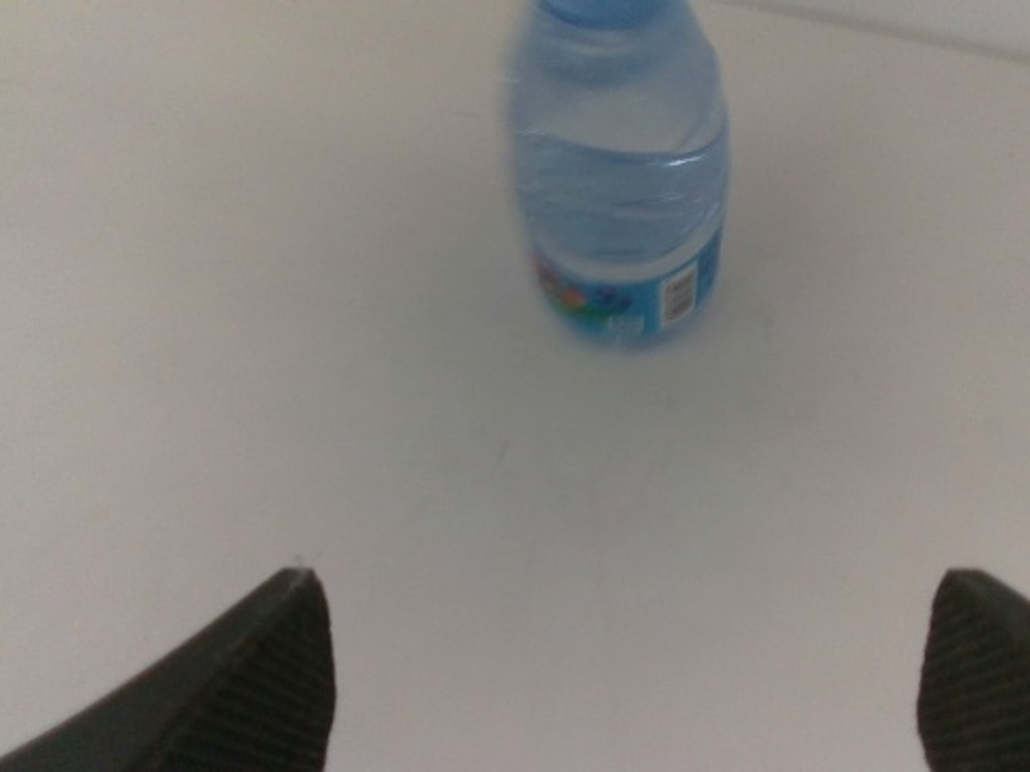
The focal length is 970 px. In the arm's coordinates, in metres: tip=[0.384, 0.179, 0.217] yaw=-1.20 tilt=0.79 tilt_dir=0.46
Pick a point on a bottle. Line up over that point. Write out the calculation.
Bottle: pixel (623, 183)
Where the gripper would land: (651, 764)
Offset right in the image ≈ -0.003 m
Offset up in the image ≈ 0.143 m
Image right, in the arm's axes = (cos(yaw), sin(yaw)) = (cos(-1.20), sin(-1.20)) = (0.362, -0.932)
Image up, in the arm's axes = (-sin(yaw), cos(yaw)) = (0.932, 0.362)
Move = offset right × image right + offset up × image up = -0.003 × (0.362, -0.932) + 0.143 × (0.932, 0.362) = (0.132, 0.055) m
Goal = tip + move = (0.384, 0.179) + (0.132, 0.055) = (0.516, 0.234) m
Length of the move = √(0.132² + 0.055²) = 0.143 m
Lined up already (within 0.02 m)? 0.143 ≥ 0.02, so no
